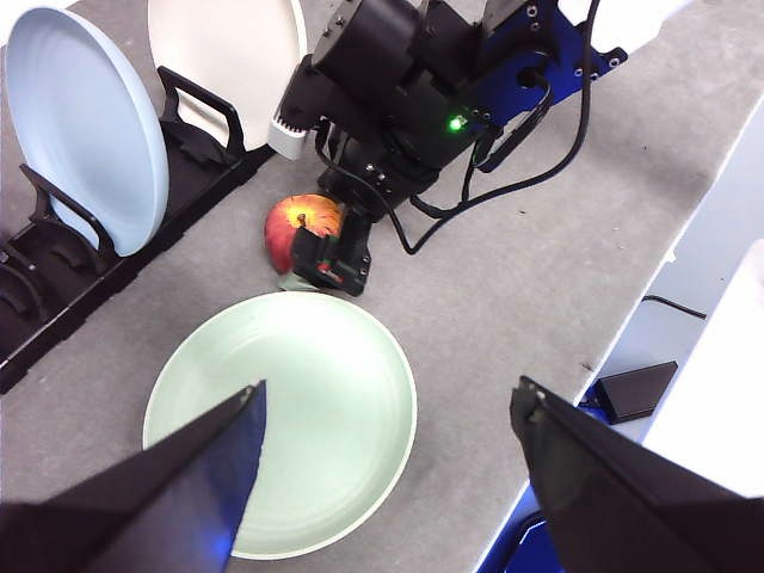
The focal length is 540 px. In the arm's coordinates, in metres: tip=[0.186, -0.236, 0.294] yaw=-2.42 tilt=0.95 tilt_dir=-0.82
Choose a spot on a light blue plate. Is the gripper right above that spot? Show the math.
Light blue plate: pixel (88, 131)
Spot straight below the gripper: (411, 563)
Offset right in the picture ≈ -0.263 m
Offset up in the picture ≈ 0.320 m
Picture right, in the arm's axes = (cos(yaw), sin(yaw)) = (cos(-2.42), sin(-2.42)) = (-0.751, -0.661)
Picture up, in the arm's axes = (-sin(yaw), cos(yaw)) = (0.661, -0.751)
Move = offset right × picture right + offset up × picture up = -0.263 × (-0.751, -0.661) + 0.320 × (0.661, -0.751) = (0.409, -0.066) m
Goal = tip + move = (0.186, -0.236) + (0.409, -0.066) = (0.595, -0.302) m
Distance to move = √(0.409² + (-0.066)²) = 0.414 m
Lined up (within 0.02 m)? 0.414 ≥ 0.02, so no
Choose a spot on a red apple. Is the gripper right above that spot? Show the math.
Red apple: pixel (295, 223)
Spot straight below the gripper: (411, 563)
Offset right in the picture ≈ -0.086 m
Offset up in the picture ≈ 0.242 m
Picture right, in the arm's axes = (cos(yaw), sin(yaw)) = (cos(-2.42), sin(-2.42)) = (-0.751, -0.661)
Picture up, in the arm's axes = (-sin(yaw), cos(yaw)) = (0.661, -0.751)
Move = offset right × picture right + offset up × picture up = -0.086 × (-0.751, -0.661) + 0.242 × (0.661, -0.751) = (0.225, -0.125) m
Goal = tip + move = (0.186, -0.236) + (0.225, -0.125) = (0.411, -0.361) m
Distance to move = √(0.225² + (-0.125)²) = 0.257 m
Lined up (within 0.02 m)? 0.257 ≥ 0.02, so no
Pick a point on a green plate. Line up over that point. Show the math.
Green plate: pixel (285, 441)
Spot straight below the gripper: (411, 563)
Offset right in the picture ≈ -0.092 m
Offset up in the picture ≈ 0.082 m
Picture right, in the arm's axes = (cos(yaw), sin(yaw)) = (cos(-2.42), sin(-2.42)) = (-0.751, -0.661)
Picture up, in the arm's axes = (-sin(yaw), cos(yaw)) = (0.661, -0.751)
Move = offset right × picture right + offset up × picture up = -0.092 × (-0.751, -0.661) + 0.082 × (0.661, -0.751) = (0.123, -0.001) m
Goal = tip + move = (0.186, -0.236) + (0.123, -0.001) = (0.309, -0.237) m
Distance to move = √(0.123² + (-0.001)²) = 0.123 m
Lined up already (within 0.02 m)? 0.123 ≥ 0.02, so no
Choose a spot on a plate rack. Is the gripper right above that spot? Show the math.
Plate rack: pixel (72, 287)
Spot straight below the gripper: (411, 563)
Offset right in the picture ≈ -0.290 m
Offset up in the picture ≈ 0.220 m
Picture right, in the arm's axes = (cos(yaw), sin(yaw)) = (cos(-2.42), sin(-2.42)) = (-0.751, -0.661)
Picture up, in the arm's axes = (-sin(yaw), cos(yaw)) = (0.661, -0.751)
Move = offset right × picture right + offset up × picture up = -0.290 × (-0.751, -0.661) + 0.220 × (0.661, -0.751) = (0.363, 0.026) m
Goal = tip + move = (0.186, -0.236) + (0.363, 0.026) = (0.549, -0.210) m
Distance to move = √(0.363² + 0.026²) = 0.364 m
Lined up (within 0.02 m)? 0.364 ≥ 0.02, so no
